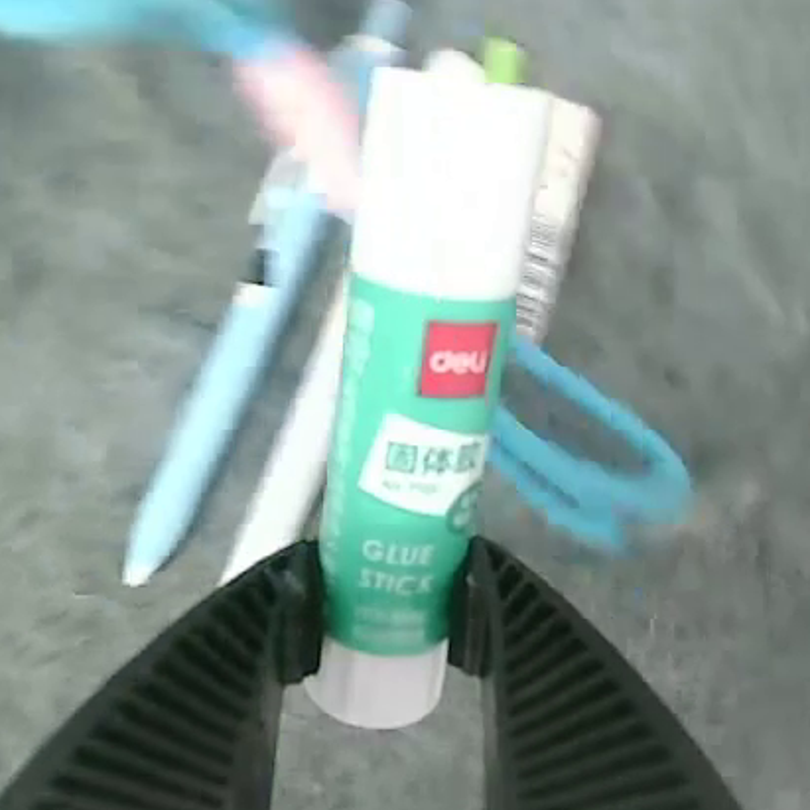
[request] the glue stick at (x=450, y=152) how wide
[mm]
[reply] 20 mm.
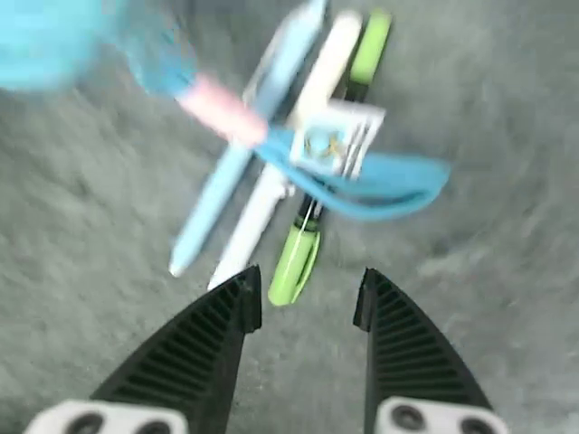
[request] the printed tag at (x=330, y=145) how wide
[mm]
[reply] 29 mm.
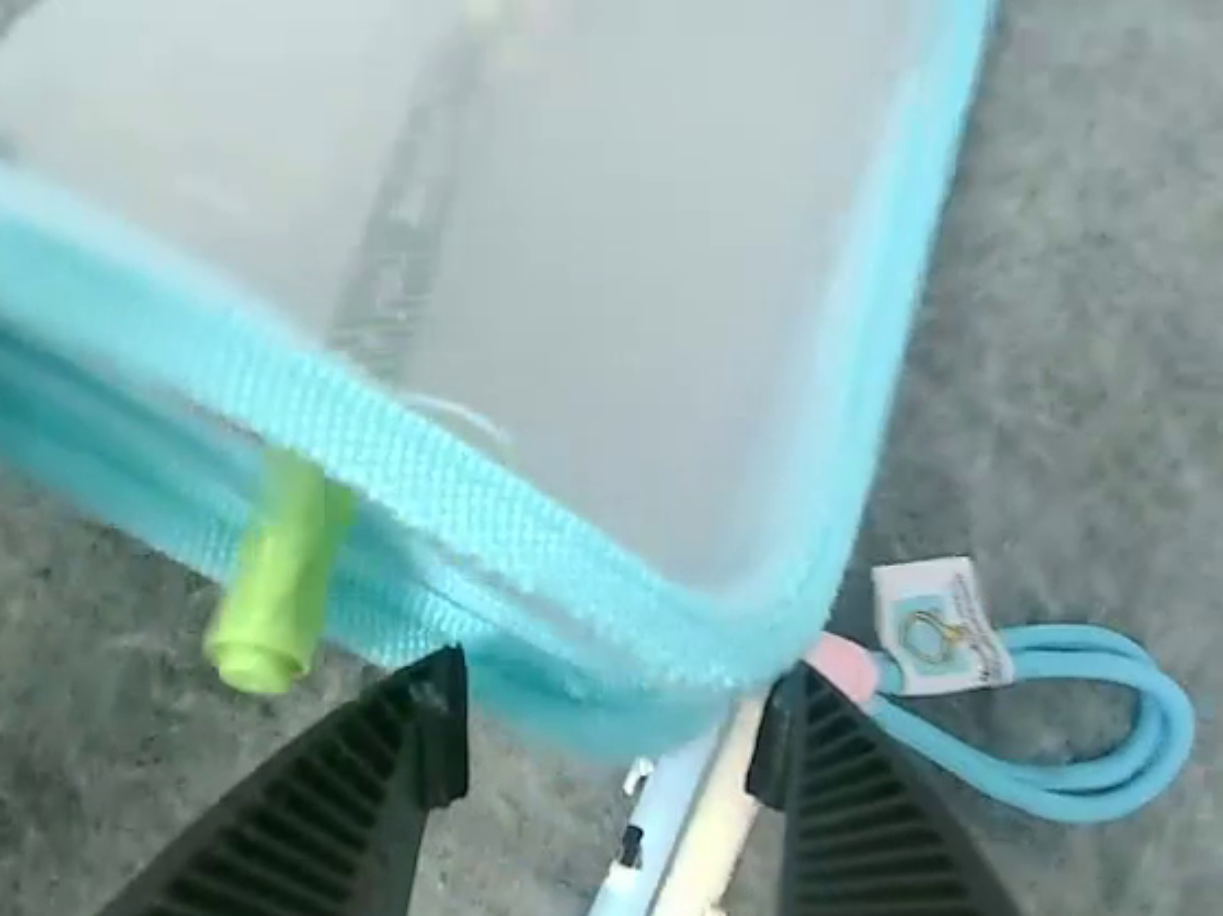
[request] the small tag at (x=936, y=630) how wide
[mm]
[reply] 25 mm.
